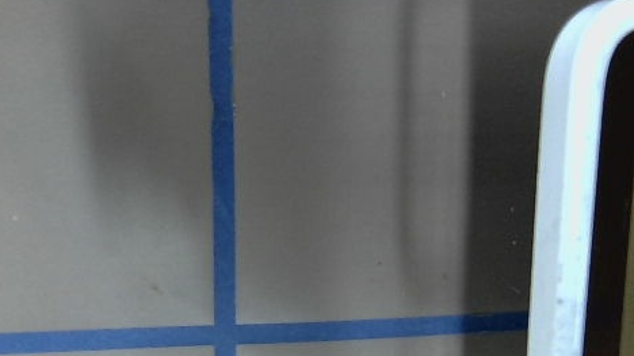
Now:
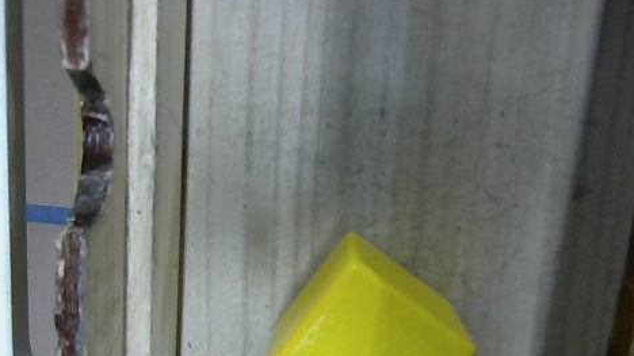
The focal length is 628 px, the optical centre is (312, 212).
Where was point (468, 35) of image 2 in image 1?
out of view
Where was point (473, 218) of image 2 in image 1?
out of view
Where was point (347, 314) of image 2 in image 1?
out of view
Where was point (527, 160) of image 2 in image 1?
out of view
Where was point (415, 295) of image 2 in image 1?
out of view
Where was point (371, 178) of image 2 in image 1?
out of view
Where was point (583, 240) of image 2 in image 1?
out of view
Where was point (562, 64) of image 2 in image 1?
out of view
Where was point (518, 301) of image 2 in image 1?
out of view
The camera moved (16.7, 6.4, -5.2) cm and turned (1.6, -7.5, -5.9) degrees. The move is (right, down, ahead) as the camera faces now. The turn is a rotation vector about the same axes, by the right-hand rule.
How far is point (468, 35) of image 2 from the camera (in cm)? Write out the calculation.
In image 1: out of view, so can't triangulate
Depth by eye ≈ 22.0 cm
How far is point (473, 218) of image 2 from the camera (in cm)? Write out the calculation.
In image 1: out of view, so can't triangulate
Depth by eye ≈ 23.2 cm
